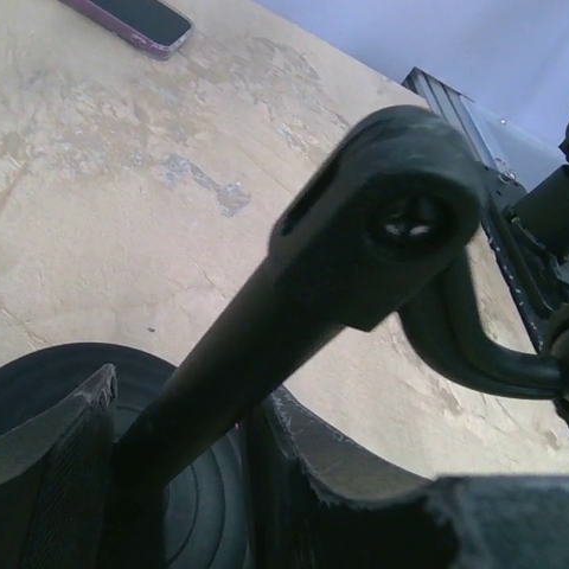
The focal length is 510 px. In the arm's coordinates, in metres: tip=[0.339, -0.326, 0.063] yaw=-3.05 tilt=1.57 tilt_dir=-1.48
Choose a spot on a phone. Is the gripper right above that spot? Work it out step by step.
Phone: pixel (148, 38)
Spot straight below the gripper: (131, 448)
Offset right in the image ≈ -0.025 m (measured in the arm's xy plane; from this camera angle, the point appears right of the landing spot)
Offset up in the image ≈ 0.297 m
Image right, in the arm's axes = (cos(yaw), sin(yaw)) = (cos(-3.05), sin(-3.05)) = (-0.996, -0.091)
Image up, in the arm's axes = (-sin(yaw), cos(yaw)) = (0.091, -0.996)
Move = offset right × image right + offset up × image up = -0.025 × (-0.996, -0.091) + 0.297 × (0.091, -0.996) = (0.052, -0.294) m
Goal = tip + move = (0.339, -0.326) + (0.052, -0.294) = (0.391, -0.620) m
Length of the move = √(0.052² + (-0.294)²) = 0.299 m
Lined up (within 0.02 m)? 0.299 ≥ 0.02, so no
